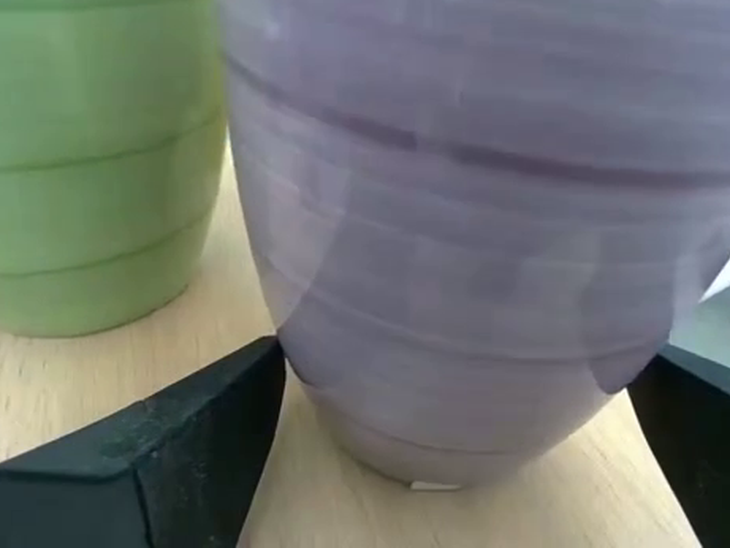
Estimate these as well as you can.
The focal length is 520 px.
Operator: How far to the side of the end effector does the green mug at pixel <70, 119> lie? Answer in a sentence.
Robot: Relative to the jaws, the side-to-side position of the green mug at pixel <70, 119> is 7.1 cm to the left.
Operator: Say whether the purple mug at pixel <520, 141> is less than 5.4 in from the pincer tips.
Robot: Yes.
